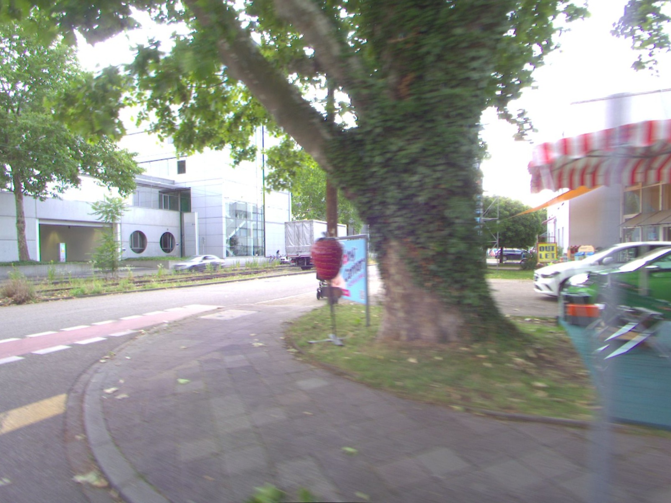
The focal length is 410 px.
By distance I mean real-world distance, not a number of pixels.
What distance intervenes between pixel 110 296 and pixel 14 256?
25950 millimetres

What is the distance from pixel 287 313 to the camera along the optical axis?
9183 mm

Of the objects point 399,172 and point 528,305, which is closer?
point 399,172

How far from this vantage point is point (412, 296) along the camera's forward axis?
5.00 metres

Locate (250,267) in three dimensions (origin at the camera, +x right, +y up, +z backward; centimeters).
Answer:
(-754, -136, -3648)

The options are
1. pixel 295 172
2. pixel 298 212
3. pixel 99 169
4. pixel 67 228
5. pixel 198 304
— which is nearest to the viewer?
pixel 198 304

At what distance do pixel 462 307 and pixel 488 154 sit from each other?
5.73 ft

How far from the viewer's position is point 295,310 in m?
9.78

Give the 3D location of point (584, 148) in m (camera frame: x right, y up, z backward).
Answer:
(2.25, 0.90, -3.81)

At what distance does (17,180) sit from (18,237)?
7.34 metres

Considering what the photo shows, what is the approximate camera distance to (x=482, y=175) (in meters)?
4.39

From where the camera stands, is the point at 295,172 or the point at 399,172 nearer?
the point at 399,172

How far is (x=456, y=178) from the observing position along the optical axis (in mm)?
4439

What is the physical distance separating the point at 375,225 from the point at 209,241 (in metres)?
45.1

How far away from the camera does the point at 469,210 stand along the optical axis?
4.16m

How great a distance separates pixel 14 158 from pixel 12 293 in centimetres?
2056

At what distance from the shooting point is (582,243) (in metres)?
22.2

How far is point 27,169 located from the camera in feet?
77.7

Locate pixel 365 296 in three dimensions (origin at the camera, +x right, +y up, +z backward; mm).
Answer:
(522, -779, -7319)

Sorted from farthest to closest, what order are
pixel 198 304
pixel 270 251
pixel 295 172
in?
pixel 270 251 > pixel 295 172 > pixel 198 304

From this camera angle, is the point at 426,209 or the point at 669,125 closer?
the point at 669,125

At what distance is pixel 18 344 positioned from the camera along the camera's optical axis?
21.8 ft

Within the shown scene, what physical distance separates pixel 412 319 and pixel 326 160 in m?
2.13
